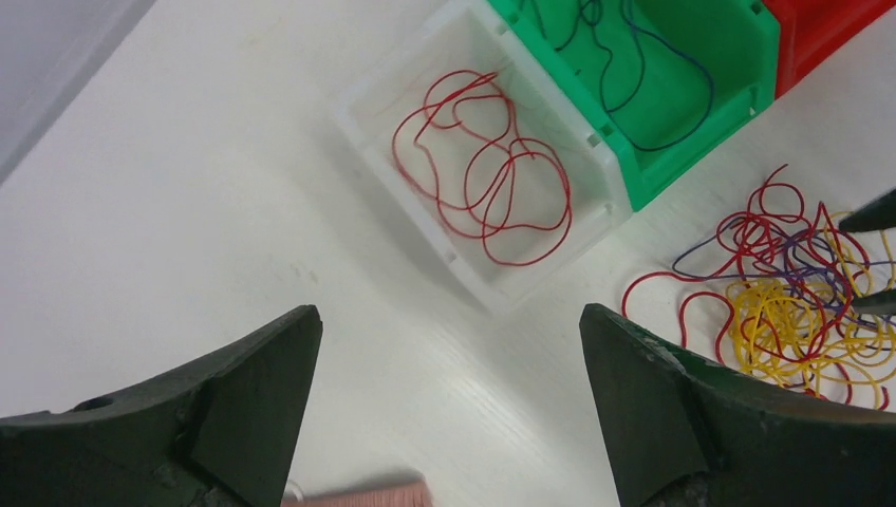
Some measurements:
For the fingertips to be even with the green plastic bin at [720, 31], the arm must advance 215 millimeters.
To be in line with the green plastic bin at [720, 31], the fingertips should slide 174 millimeters right.
The lateral offset of the red bin at [819, 21] from the gripper fingertips is 247 millimeters right.
Distance from the fingertips to the white bin at [465, 39]: 235 millimeters.
Only counting the approach direction, the red bin at [819, 21] is forward of the fingertip plane by 230 millimeters.
